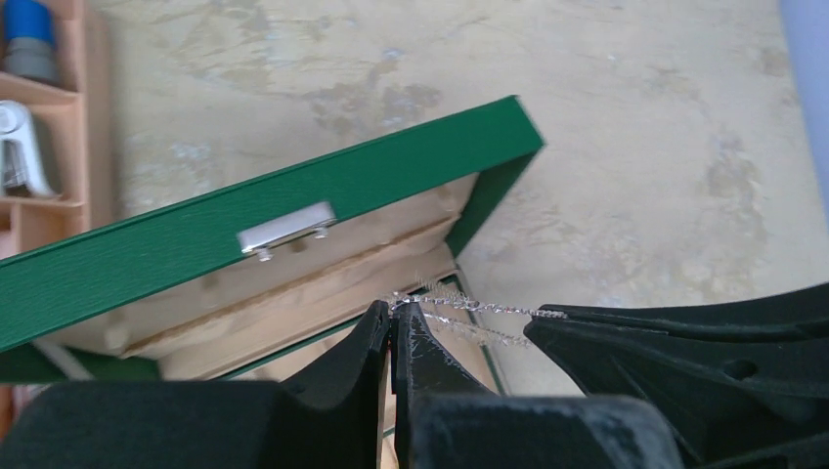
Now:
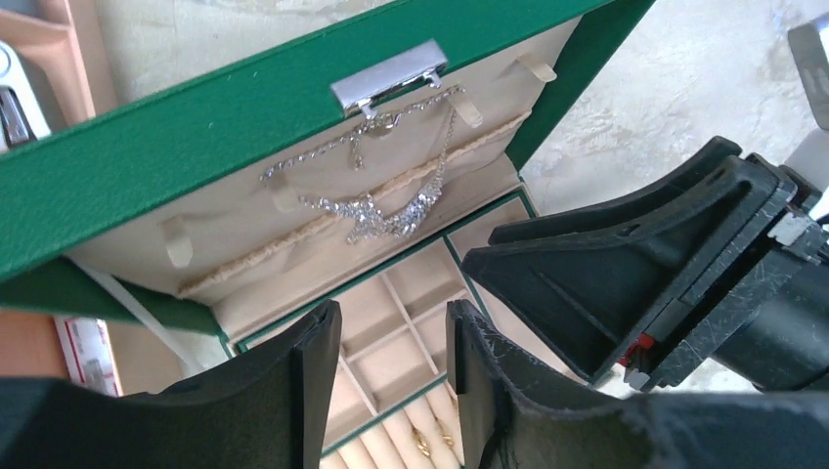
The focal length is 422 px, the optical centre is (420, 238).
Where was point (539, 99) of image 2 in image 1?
[465, 207]
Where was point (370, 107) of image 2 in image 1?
[268, 250]
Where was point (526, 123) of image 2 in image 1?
[458, 225]
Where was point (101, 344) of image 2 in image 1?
hidden
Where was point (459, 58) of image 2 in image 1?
[351, 212]
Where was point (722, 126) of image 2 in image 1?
[662, 231]
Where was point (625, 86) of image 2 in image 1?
[574, 187]
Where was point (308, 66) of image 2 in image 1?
[228, 213]
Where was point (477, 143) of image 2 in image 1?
[408, 240]
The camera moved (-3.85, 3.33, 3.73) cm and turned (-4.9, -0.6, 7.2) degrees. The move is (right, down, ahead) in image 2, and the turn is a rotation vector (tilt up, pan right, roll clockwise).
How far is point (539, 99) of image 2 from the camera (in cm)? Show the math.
Same point in image 1: (465, 207)
Lens distortion: small
Corrected for the turn = (465, 207) rotated by (4.9, 0.6, -7.2) degrees = (463, 165)
Parallax in x = 463 - 539 = -76 px
Pixels from centre = 463 - 420 = 43 px
Depth = (focal length · move right - pixels from centre · move ahead) / parallax = (422 · (-3.85) - 43 · 3.73) / (-76) = (-1624.7 - 160.39) / (-76) = -1785.09 / (-76) = 23.5 cm
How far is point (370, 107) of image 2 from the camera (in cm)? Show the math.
Same point in image 1: (268, 250)
Lens distortion: small
Corrected for the turn = (268, 250) rotated by (4.9, 0.6, -7.2) degrees = (273, 233)
Parallax in y = 233 - 107 = 126 px
Pixels from centre = 233 - 238 = -5 px
Depth = (focal length · move down - pixels from centre · move ahead) / parallax = (422 · 3.33 - (-5) · 3.73) / 126 = (1405.26 - (-18.65)) / 126 = 1423.91 / 126 = 11.3 cm
